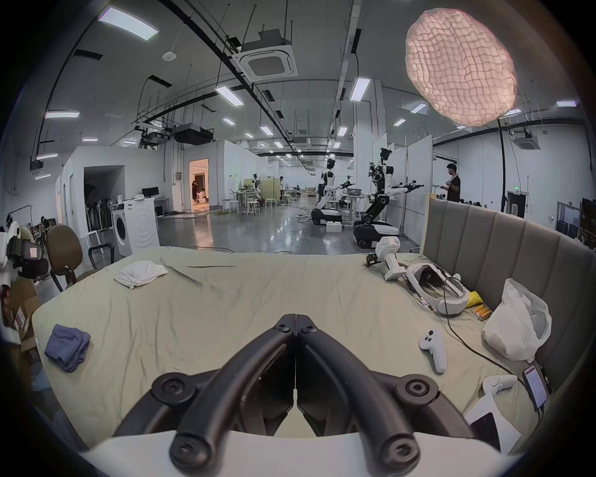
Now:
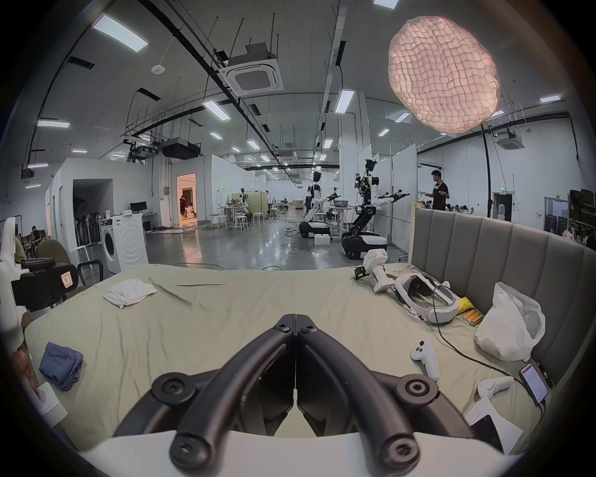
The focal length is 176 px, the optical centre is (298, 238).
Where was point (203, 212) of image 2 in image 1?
[215, 197]
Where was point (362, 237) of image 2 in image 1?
[374, 226]
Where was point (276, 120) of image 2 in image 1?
[290, 106]
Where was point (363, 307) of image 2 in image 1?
[373, 293]
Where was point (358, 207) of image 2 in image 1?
[372, 196]
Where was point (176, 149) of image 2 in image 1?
[189, 135]
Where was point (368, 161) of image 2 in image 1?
[383, 150]
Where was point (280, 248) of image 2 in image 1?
[291, 235]
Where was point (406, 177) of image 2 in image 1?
[421, 169]
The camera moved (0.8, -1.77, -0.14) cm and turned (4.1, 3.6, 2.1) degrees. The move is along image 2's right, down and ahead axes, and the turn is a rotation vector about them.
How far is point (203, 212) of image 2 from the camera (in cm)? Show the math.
Same point in image 1: (215, 197)
Lens distortion: too large to triangulate
Estimated depth: about 649.3 cm
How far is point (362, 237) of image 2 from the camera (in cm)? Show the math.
Same point in image 1: (374, 226)
Lens distortion: small
Without the rotation = (374, 226) rotated by (-4.1, -3.6, -2.1) degrees = (361, 236)
Shift in x = 361 - 362 = -1 px, too small to triangulate
Estimated depth: about 252.1 cm
